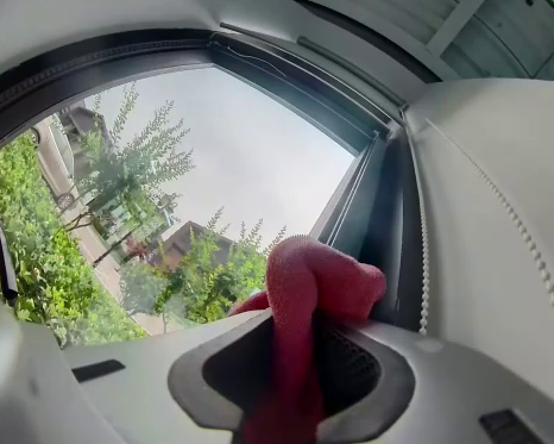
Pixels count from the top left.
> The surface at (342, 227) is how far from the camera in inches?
6.6
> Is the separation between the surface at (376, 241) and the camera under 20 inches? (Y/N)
Y.
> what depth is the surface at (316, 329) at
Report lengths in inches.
3.4
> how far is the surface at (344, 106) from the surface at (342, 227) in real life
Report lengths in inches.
16.6
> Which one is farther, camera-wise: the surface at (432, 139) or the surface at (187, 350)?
surface at (432, 139)
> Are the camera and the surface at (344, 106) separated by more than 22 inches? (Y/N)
N.
